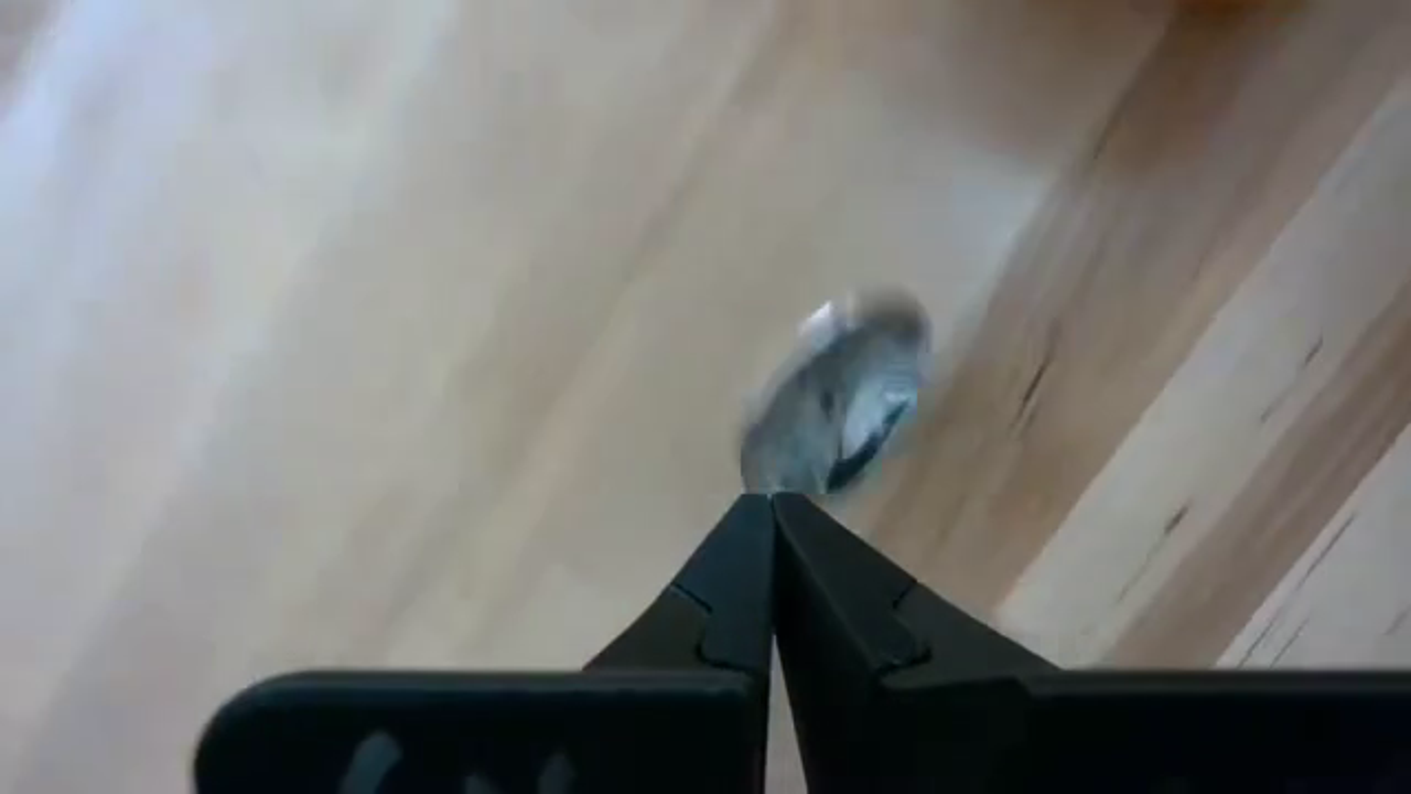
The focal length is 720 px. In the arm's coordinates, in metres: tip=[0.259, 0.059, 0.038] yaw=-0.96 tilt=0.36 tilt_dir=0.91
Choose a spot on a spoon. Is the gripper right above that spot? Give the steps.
Spoon: pixel (838, 402)
Going straight down, the gripper lands at: (782, 487)
Gap right in the picture ≈ 0.012 m
Gap up in the picture ≈ 0.019 m
Picture right, in the arm's axes = (cos(yaw), sin(yaw)) = (cos(-0.96), sin(-0.96)) = (0.574, -0.819)
Picture up, in the arm's axes = (-sin(yaw), cos(yaw)) = (0.819, 0.574)
Move = gap right × picture right + gap up × picture up = 0.012 × (0.574, -0.819) + 0.019 × (0.819, 0.574) = (0.022, 0.001) m
New position = tip + move = (0.259, 0.059) + (0.022, 0.001) = (0.281, 0.060) m
Length of the move = √(0.022² + 0.001²) = 0.022 m
Lined up (within 0.02 m)? 0.022 ≥ 0.02, so no
